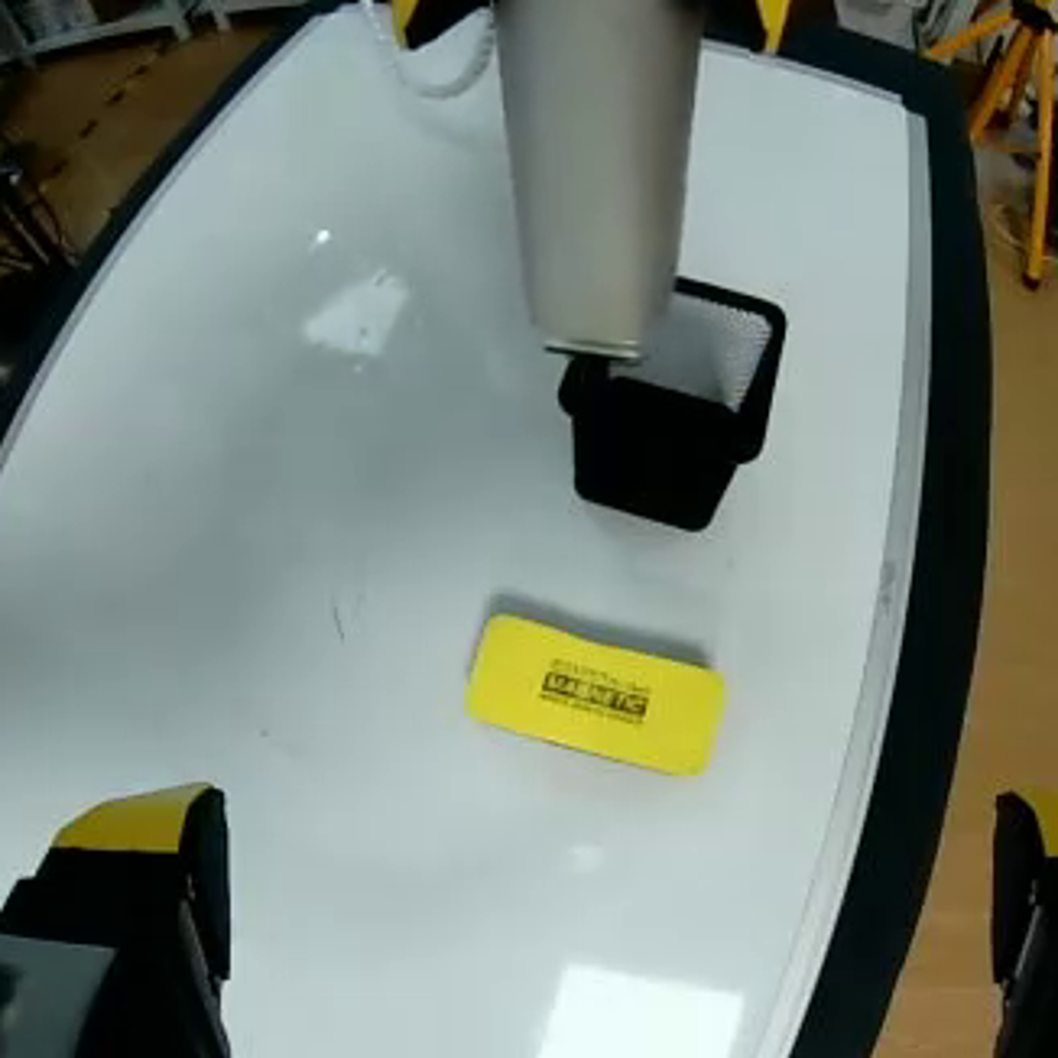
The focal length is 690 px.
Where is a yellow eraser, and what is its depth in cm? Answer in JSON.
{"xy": [618, 702], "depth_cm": 28.5}
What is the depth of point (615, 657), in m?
0.29
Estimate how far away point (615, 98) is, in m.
0.14
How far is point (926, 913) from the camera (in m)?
0.95
